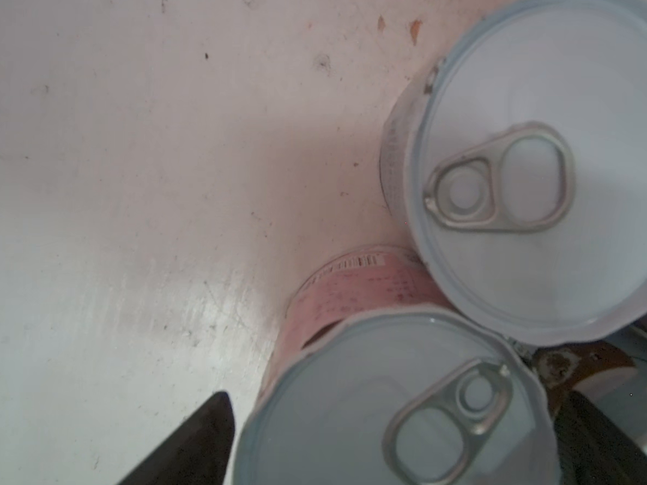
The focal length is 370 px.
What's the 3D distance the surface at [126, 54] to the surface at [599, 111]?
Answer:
142 millimetres
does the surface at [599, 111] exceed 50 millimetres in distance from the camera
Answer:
yes
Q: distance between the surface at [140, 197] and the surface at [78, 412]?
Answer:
77 millimetres
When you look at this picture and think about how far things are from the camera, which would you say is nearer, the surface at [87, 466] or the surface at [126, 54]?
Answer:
the surface at [126, 54]
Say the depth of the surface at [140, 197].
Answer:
140 millimetres
